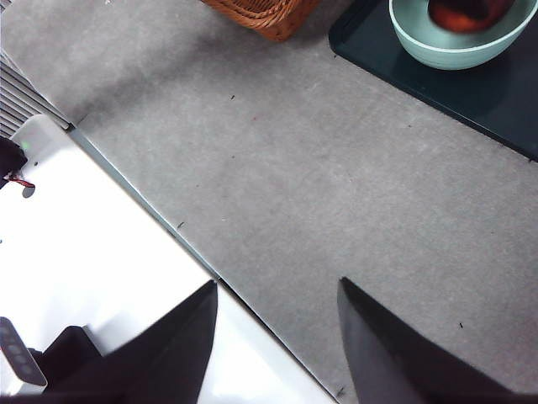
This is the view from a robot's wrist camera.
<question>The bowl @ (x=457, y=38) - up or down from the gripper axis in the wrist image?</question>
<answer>up</answer>
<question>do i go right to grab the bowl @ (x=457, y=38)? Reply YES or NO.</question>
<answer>YES</answer>
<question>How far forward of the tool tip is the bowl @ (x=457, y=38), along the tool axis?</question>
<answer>30.1cm</answer>
